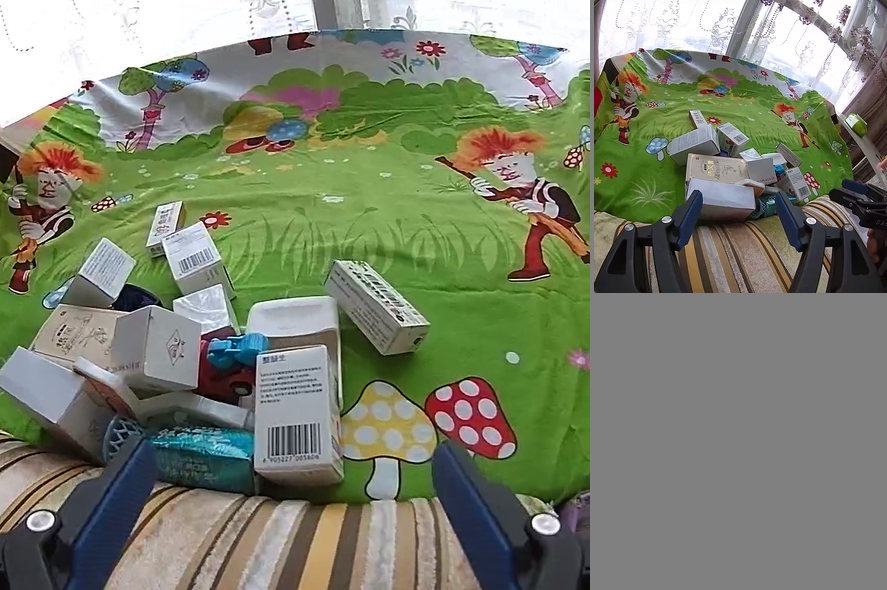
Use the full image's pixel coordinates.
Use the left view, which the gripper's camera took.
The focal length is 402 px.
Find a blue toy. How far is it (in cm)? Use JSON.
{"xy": [235, 349], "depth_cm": 23.1}
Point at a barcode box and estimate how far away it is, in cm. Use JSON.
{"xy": [298, 414], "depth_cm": 19.7}
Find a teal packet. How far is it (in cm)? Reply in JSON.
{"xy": [200, 456], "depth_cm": 20.0}
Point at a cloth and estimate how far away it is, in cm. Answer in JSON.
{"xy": [581, 289], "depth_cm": 26.6}
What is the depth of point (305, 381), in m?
0.21
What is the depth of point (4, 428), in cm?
26.4
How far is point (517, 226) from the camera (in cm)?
32.5
